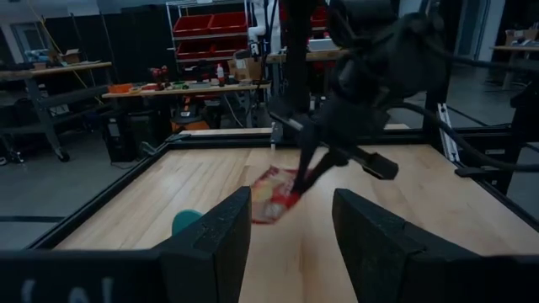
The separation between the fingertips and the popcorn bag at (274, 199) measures 0.24 m.
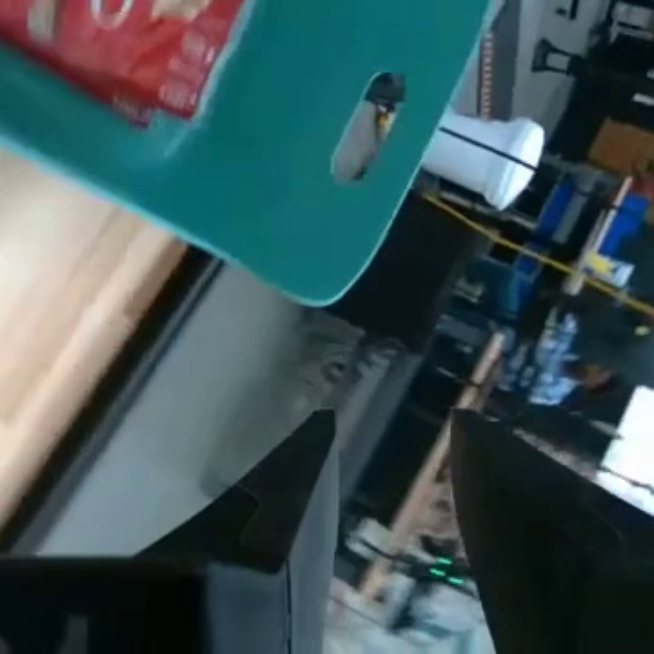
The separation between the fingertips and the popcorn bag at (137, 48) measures 0.20 m.
